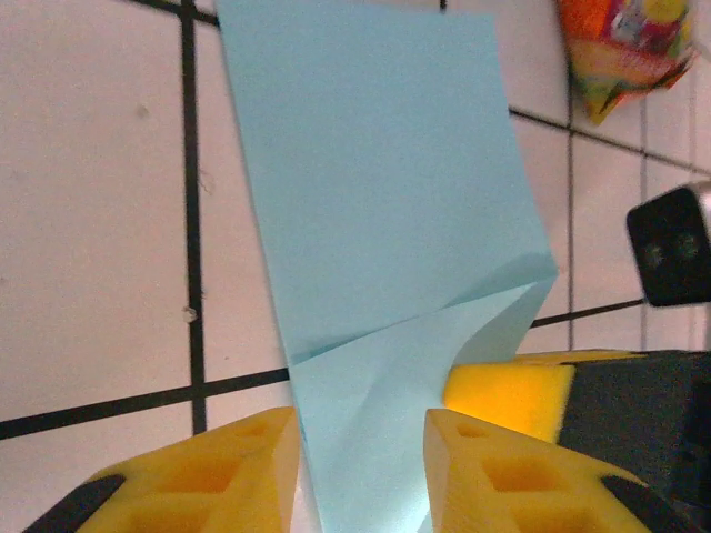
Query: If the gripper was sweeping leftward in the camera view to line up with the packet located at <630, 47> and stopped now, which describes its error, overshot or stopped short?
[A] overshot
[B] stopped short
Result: A
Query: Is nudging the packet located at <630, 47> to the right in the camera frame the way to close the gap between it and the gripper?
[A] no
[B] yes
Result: A
